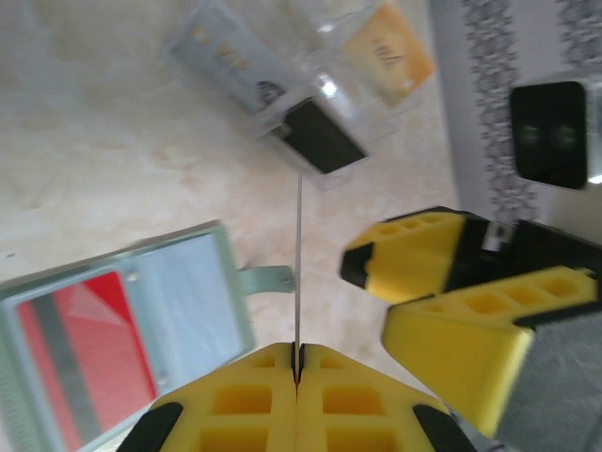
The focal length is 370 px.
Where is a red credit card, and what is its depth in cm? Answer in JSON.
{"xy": [85, 343], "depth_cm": 20.6}
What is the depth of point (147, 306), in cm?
23.7
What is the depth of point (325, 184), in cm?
38.7
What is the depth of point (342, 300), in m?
0.394
